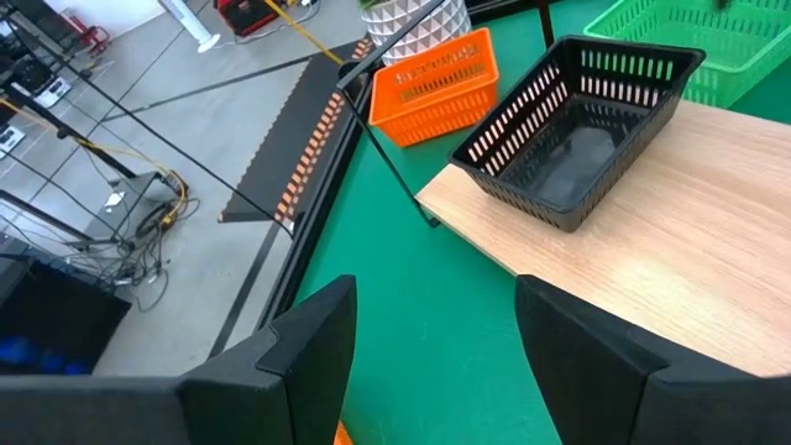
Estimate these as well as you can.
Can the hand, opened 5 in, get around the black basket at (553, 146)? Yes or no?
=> No.
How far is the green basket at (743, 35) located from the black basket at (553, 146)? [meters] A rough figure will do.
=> About 0.24 m apart.
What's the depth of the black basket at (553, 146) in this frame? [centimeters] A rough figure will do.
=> About 35 cm.
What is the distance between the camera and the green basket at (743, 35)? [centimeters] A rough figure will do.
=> About 39 cm from the camera.
